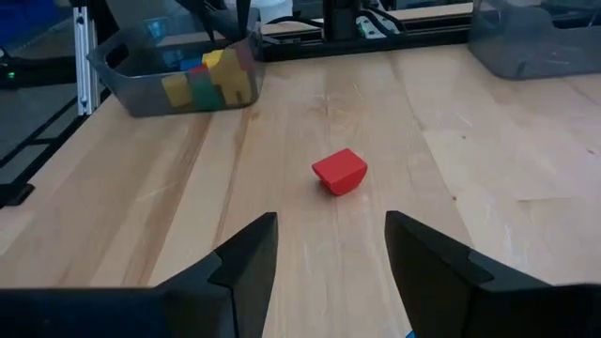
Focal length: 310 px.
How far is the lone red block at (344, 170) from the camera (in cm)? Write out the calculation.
Actual size ≈ 4.2 cm
Opposite edges: (321, 182), (365, 160)
Size in the image = √((365 − 321)² + (182 − 160)²) = 49 px
Distance = focal length × actual size / size in the image = 310 × 4.2 / 49 = 26.6 cm
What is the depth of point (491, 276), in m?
0.061
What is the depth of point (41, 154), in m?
0.360
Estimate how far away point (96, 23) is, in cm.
44.2
